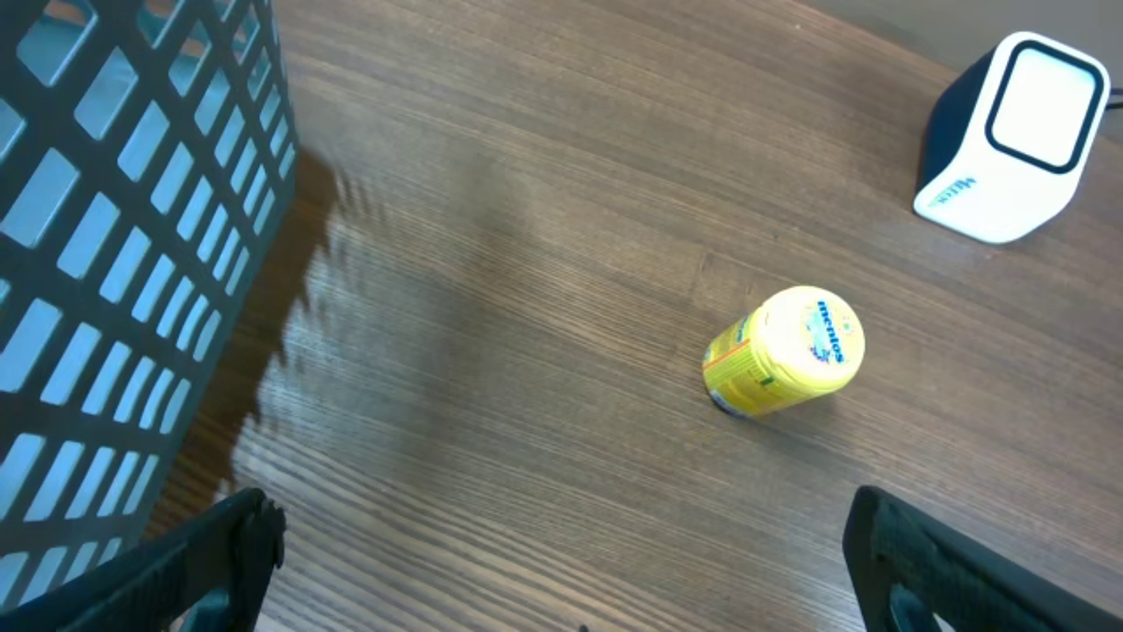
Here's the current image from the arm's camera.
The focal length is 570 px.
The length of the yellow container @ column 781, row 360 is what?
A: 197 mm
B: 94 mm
B
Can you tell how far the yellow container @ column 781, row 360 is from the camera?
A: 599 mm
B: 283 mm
B
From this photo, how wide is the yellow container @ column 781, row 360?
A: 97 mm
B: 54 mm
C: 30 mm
B
